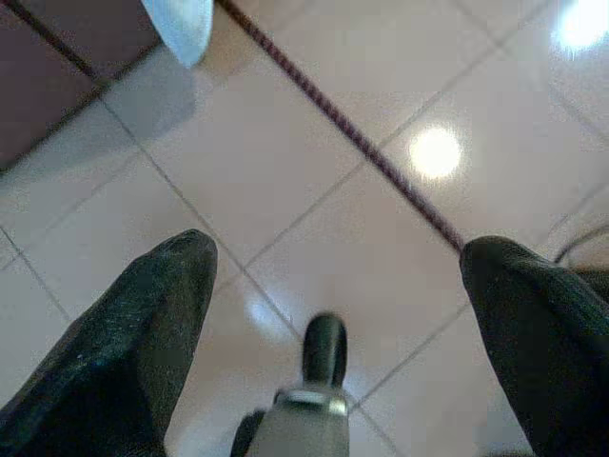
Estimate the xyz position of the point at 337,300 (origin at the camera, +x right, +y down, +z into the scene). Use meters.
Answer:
(0.059, 0.128, 0.652)

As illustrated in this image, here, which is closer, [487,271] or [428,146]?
[487,271]

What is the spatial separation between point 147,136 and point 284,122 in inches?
10.32

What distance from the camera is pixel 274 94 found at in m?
0.715

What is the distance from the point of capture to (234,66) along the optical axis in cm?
73.1

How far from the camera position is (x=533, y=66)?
0.679 m

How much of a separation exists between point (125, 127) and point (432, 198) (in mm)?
585

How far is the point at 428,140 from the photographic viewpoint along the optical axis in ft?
2.198

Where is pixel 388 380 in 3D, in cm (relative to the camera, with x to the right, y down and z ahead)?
(14.1, 25.4, 62.4)

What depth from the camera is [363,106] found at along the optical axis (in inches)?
26.99

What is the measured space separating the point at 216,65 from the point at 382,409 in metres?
0.687

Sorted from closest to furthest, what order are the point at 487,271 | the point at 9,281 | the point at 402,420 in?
1. the point at 487,271
2. the point at 402,420
3. the point at 9,281

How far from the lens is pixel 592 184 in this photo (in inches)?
25.44

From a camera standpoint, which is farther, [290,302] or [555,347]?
[290,302]

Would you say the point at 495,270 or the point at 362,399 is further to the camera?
the point at 362,399

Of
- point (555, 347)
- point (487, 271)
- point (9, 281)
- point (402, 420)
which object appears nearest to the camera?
point (555, 347)

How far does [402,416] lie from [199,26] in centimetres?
70.2

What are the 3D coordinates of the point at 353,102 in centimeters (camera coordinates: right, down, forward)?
(9.2, -22.3, 68.8)

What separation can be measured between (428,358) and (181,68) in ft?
2.269

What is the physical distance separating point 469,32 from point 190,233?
2.529ft

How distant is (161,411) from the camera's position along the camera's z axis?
0.228 feet

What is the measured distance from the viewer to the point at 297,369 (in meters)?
0.645

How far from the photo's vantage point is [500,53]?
2.249ft
